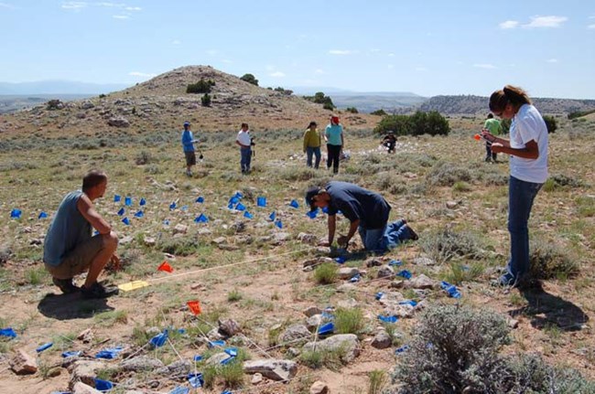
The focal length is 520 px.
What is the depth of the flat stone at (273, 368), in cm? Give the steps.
Edge pixels: (243, 367), (296, 371)
Physical span across the view ~ 39.4 cm
Apparent span = sqrt((296 - 243)**2 + (371 - 367)**2) = 53 px
Depth = focal length * physical span / apparent span = 520 * 39.4 / 53 = 386.6 cm
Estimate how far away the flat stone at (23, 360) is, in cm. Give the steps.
Edge pixels: (9, 365), (37, 365)
Physical span across the view ~ 22.5 cm
Apparent span = 37 - 9 = 28 px
Depth = focal length * physical span / apparent span = 520 * 22.5 / 28 = 417.9 cm
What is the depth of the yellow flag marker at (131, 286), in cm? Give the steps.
Edge pixels: (118, 289), (147, 282)
Physical span across the view ~ 35.4 cm
Apparent span = sqrt((147 - 118)**2 + (289 - 282)**2) = 30 px
Depth = focal length * physical span / apparent span = 520 * 35.4 / 30 = 613.6 cm
